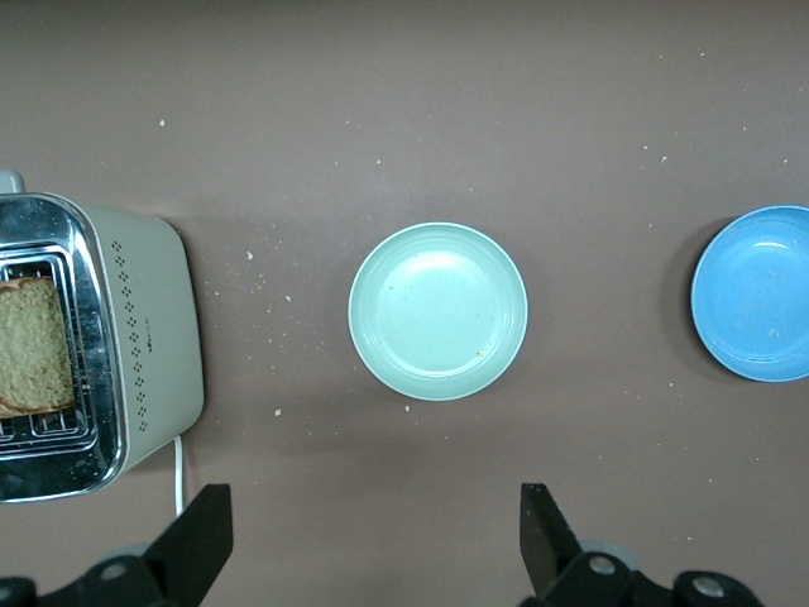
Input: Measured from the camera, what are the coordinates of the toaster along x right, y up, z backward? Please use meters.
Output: [-0.235, -0.030, -0.423]
